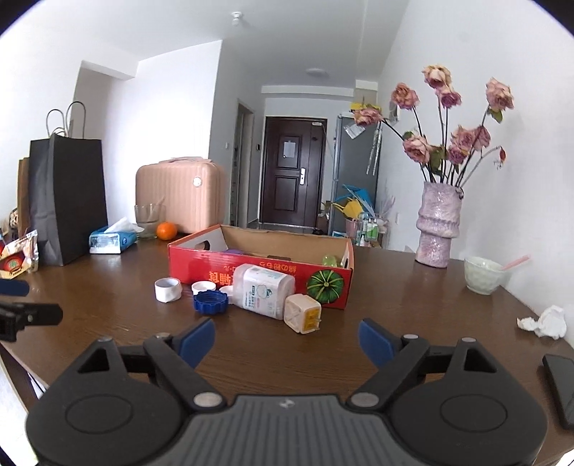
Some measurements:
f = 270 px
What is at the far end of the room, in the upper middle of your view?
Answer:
It is a dark brown door.
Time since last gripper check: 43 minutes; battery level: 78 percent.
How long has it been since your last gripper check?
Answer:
43 minutes
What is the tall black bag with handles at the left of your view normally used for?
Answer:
It is normally used for carrying shopping or other belongings.
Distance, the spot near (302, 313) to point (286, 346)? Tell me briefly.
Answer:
Straight-line distance, the spot near (302, 313) to point (286, 346): 4.7 centimetres.
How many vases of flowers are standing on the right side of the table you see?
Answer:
One
